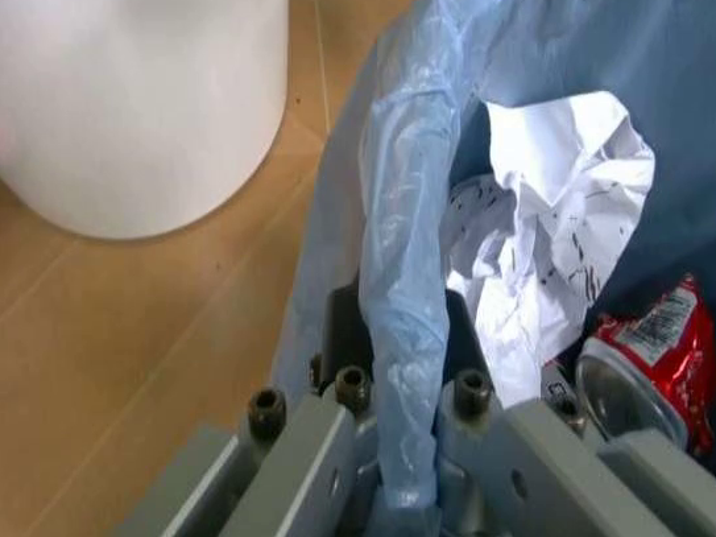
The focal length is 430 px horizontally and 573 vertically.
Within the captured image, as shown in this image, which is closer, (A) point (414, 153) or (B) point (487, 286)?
(A) point (414, 153)

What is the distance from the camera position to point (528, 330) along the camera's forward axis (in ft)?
0.600

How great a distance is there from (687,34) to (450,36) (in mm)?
110

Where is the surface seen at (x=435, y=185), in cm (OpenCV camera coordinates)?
(1.8, -1.5, 10.2)

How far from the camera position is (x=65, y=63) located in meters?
0.275

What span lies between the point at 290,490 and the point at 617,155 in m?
0.162

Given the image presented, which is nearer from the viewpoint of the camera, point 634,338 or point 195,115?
point 634,338

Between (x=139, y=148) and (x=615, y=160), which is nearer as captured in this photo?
(x=615, y=160)

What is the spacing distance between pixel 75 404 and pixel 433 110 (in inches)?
16.24

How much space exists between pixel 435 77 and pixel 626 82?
0.362ft

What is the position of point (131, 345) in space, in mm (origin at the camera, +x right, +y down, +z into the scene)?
(-219, 55, 406)

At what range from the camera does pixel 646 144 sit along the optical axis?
178mm

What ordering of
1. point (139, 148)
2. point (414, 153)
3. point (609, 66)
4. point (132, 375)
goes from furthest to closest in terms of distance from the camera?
point (132, 375)
point (139, 148)
point (609, 66)
point (414, 153)

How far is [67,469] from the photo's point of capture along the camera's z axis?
36.5cm

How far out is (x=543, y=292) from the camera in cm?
19.1

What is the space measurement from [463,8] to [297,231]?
1.213 feet

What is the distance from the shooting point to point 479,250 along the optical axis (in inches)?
6.79

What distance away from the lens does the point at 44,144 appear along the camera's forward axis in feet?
1.076

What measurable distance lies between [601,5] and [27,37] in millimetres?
311

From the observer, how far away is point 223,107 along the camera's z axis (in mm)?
368

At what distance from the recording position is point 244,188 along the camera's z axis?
18.74 inches

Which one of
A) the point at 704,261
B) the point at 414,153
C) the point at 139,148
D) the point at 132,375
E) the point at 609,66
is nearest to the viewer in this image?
the point at 414,153

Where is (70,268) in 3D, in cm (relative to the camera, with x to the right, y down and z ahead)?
(-28.8, 0.0, 42.1)
